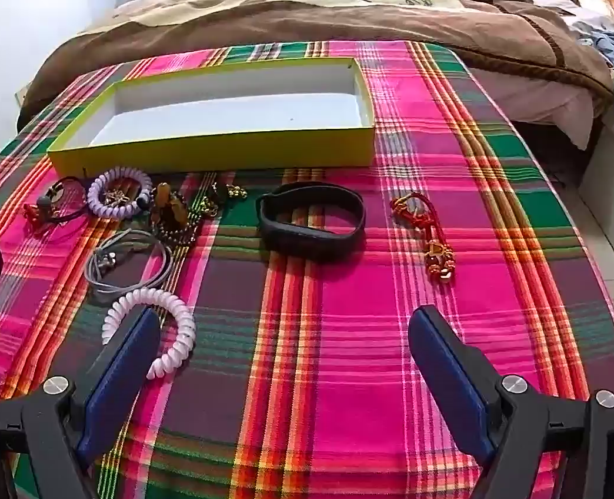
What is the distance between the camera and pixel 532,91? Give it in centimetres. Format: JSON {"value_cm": 70.6}
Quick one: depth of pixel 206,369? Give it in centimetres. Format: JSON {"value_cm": 16.4}
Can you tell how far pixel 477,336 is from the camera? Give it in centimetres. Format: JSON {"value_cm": 16.7}
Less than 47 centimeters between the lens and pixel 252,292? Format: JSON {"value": true}
